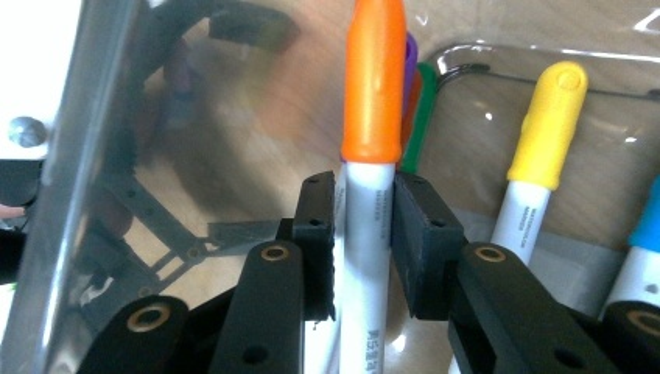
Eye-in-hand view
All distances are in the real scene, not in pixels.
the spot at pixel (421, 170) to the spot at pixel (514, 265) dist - 9.2 cm.
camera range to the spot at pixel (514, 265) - 6.8 cm.
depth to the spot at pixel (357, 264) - 9.5 cm.
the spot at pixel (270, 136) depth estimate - 18.6 cm.
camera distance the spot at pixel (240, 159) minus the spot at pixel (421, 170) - 3.5 cm.
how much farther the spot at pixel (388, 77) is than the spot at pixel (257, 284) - 2.5 cm.
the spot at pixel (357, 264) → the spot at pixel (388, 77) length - 5.1 cm.
